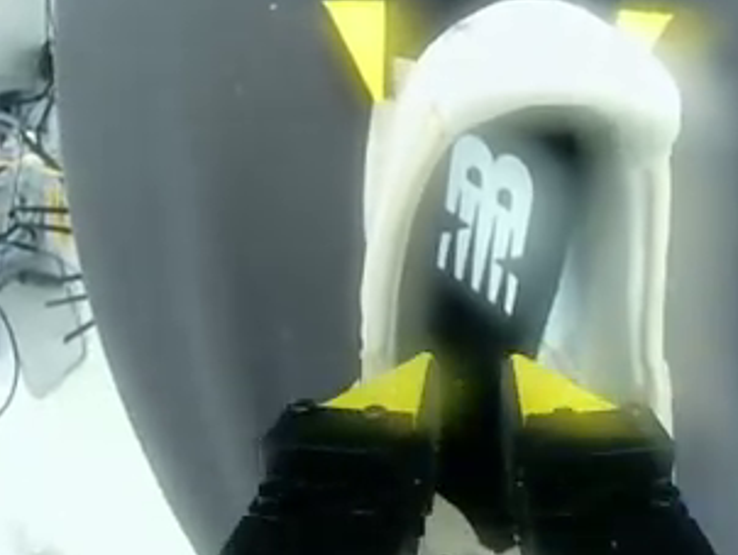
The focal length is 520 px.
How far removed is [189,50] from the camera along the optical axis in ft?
0.612

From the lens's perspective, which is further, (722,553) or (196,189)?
(722,553)

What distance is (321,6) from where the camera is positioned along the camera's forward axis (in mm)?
178

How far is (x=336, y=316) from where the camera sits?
216 millimetres

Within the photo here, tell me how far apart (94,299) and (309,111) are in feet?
0.456

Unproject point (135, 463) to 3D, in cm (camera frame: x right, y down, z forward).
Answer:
(-63.2, 51.2, 121.7)

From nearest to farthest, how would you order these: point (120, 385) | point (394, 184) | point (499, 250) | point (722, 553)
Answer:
1. point (394, 184)
2. point (499, 250)
3. point (120, 385)
4. point (722, 553)

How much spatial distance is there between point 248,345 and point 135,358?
0.203 feet

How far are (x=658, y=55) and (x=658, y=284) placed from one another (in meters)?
0.119

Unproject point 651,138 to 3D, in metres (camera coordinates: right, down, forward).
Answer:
(0.059, -0.028, 0.094)

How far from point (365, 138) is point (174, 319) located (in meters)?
0.118

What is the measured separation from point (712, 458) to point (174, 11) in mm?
351

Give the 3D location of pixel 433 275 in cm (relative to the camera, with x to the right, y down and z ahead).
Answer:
(2.1, -0.1, 16.6)

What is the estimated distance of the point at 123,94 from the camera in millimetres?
194

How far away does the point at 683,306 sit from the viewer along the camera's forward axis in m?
0.207

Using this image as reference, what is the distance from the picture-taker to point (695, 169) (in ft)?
0.612

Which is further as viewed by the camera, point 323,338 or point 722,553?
point 722,553

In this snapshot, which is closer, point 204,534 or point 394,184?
point 394,184

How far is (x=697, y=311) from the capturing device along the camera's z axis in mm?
207

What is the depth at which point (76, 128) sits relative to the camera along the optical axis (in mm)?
201

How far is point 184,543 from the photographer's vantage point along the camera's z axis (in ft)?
4.303

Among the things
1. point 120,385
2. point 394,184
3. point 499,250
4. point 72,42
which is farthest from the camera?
point 120,385

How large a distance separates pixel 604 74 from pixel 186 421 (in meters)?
0.235
